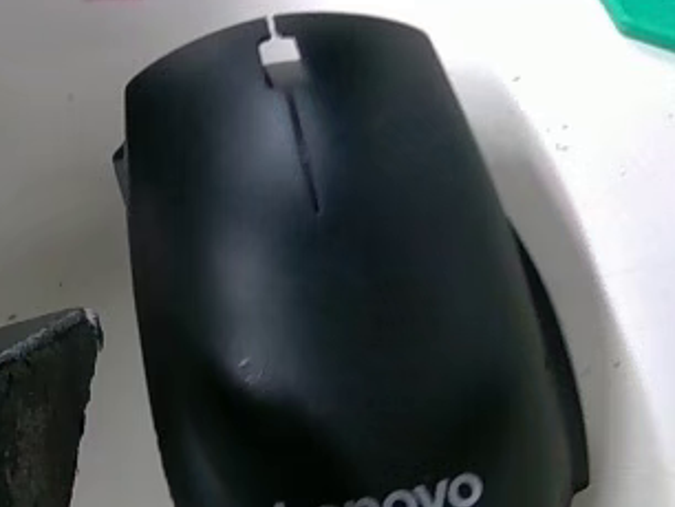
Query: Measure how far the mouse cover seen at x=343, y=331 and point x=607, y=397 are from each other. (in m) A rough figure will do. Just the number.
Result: 0.05
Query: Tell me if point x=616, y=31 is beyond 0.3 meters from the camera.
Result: no
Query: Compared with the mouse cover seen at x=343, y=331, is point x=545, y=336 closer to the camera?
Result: no
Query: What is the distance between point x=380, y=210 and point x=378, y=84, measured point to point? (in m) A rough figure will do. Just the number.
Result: 0.03
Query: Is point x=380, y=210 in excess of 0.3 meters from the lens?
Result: no
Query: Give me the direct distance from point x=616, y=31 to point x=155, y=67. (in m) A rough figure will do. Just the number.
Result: 0.10
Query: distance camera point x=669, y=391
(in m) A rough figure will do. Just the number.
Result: 0.14
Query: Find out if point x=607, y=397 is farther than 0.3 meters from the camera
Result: no
